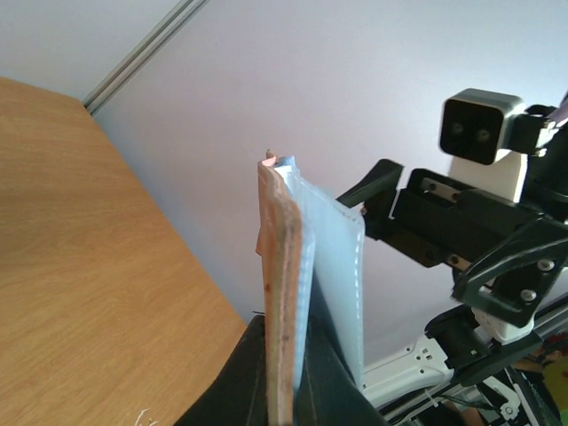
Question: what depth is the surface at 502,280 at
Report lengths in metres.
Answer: Around 0.213m.

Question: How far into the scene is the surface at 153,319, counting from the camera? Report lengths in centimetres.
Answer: Around 55.5cm.

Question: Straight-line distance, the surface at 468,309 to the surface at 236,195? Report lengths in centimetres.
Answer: Around 51.3cm.

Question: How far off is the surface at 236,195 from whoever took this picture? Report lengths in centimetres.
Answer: Around 80.5cm.

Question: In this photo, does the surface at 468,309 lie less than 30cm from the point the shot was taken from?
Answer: No.

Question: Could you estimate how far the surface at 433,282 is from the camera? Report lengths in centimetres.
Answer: Around 74.6cm.

